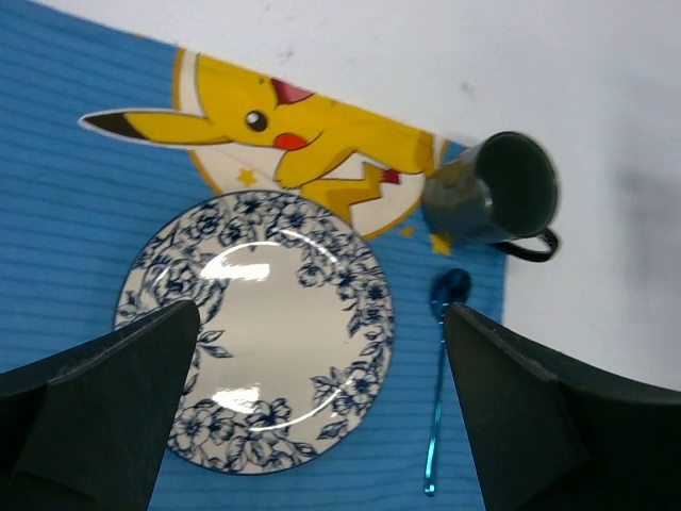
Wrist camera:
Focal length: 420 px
From the camera's view, which side of the gripper is the mug on, right or left?
right

To move the blue cartoon placemat near (x=90, y=186) away from the middle of the image, do I slide it left or right?
left

